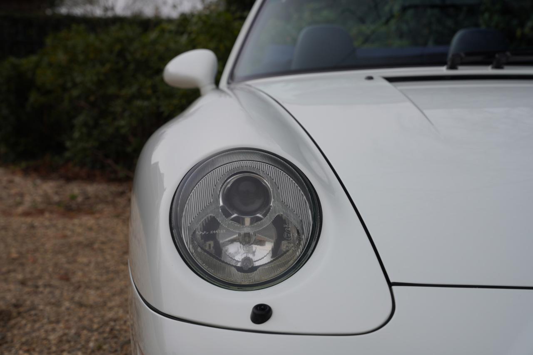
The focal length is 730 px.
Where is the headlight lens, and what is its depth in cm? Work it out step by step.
Position in the image: (245, 219)
Edges: (170, 216), (319, 222)
Size in the image = sqrt((319 - 170)^2 + (222 - 216)^2) = 149 px
Physical size: about 23.7 cm
Depth = focal length * physical size / size in the image = 730 * 23.7 / 149 = 116.1 cm
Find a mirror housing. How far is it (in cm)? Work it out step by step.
Position in the image: (192, 70)
Edges: (163, 74), (217, 67)
Size in the image = sqrt((217 - 163)^2 + (74 - 67)^2) = 54 px
Physical size: about 15.1 cm
Depth = focal length * physical size / size in the image = 730 * 15.1 / 54 = 204.1 cm
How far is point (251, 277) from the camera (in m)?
1.122
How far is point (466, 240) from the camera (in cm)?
112.0
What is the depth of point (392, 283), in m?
1.095
